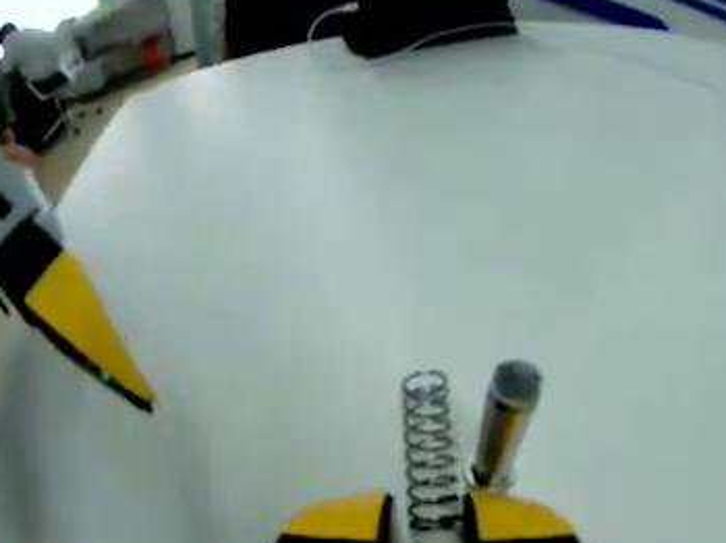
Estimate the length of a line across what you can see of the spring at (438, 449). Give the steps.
Actual span ≈ 1.7 cm
Edge pixels: (405, 451), (457, 449)
Span in the image = √((457 - 405)² + (451 - 449)²) = 52 px
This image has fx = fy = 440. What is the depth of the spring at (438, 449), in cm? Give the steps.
Depth = focal length × actual span / span in the image = 440 × 1.7 / 52 = 14.4 cm
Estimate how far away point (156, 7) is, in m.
2.908
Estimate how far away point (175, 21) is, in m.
3.198
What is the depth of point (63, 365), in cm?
15.4
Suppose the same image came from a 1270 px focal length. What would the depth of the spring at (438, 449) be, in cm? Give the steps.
Depth = focal length × actual span / span in the image = 1270 × 1.7 / 52 = 41.5 cm
